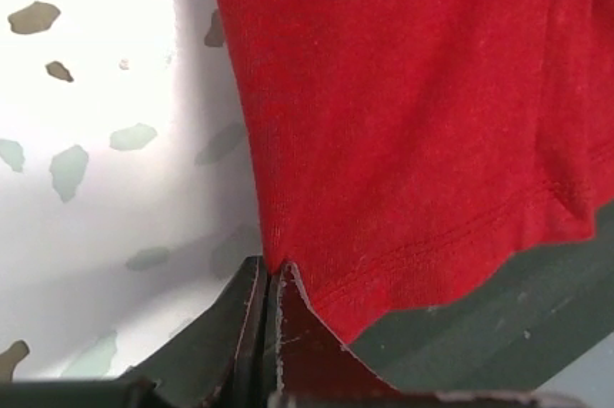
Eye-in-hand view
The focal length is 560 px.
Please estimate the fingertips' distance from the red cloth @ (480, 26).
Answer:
97 millimeters.
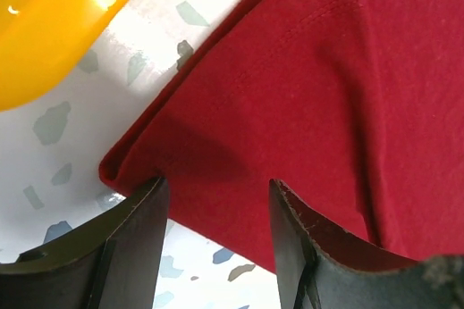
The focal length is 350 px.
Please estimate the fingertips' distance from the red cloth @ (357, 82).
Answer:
91 millimeters.
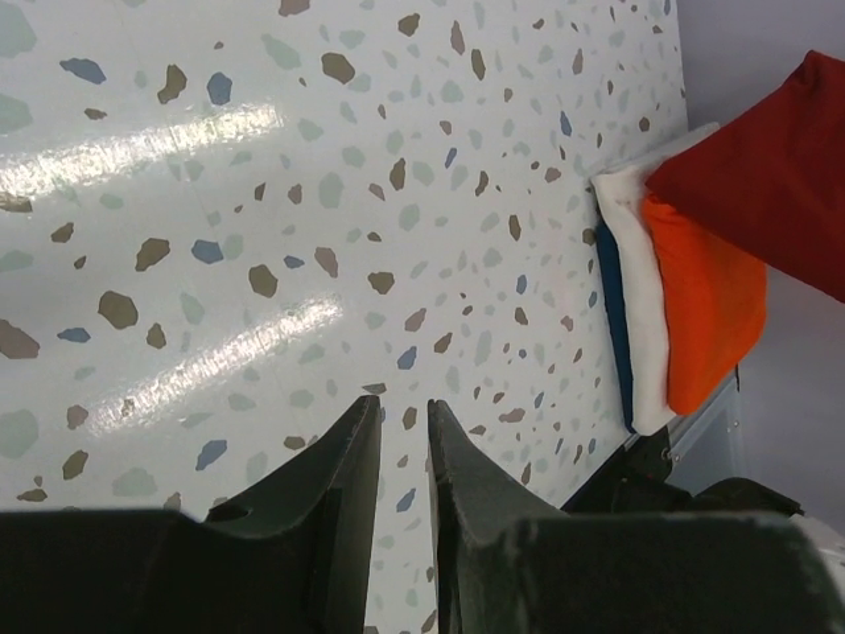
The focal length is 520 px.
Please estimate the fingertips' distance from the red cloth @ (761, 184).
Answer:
376 millimeters.
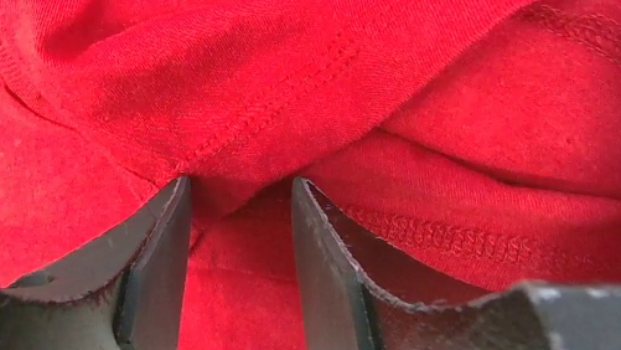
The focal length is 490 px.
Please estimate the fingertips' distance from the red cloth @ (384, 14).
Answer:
66 millimeters.
